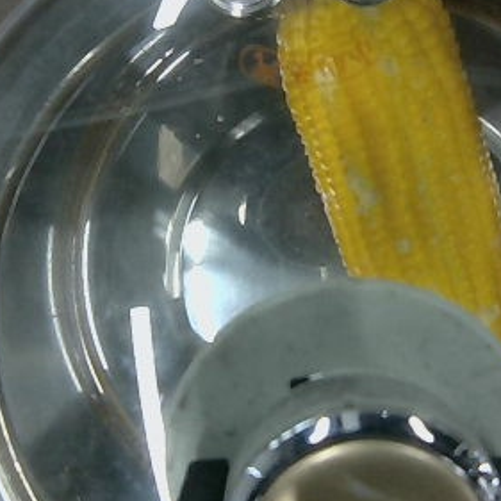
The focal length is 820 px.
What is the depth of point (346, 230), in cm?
24.1
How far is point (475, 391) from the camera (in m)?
0.15
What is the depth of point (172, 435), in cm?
15.7
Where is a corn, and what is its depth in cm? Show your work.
Location: (375, 88)
Edge pixels: (328, 217), (492, 170)
Size in the image = √((492 - 328)² + (217 - 170)²) = 171 px
True size ≈ 5.0 cm
Depth = focal length × true size / size in the image = 820 × 5.0 / 171 = 24.0 cm
